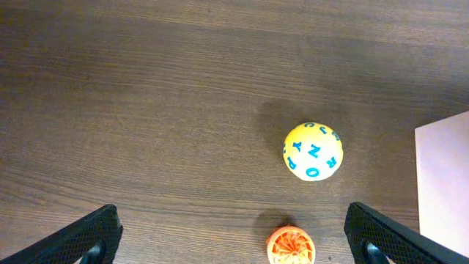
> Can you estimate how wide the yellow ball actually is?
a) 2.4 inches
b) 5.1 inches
a
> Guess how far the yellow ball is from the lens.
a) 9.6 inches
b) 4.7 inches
a
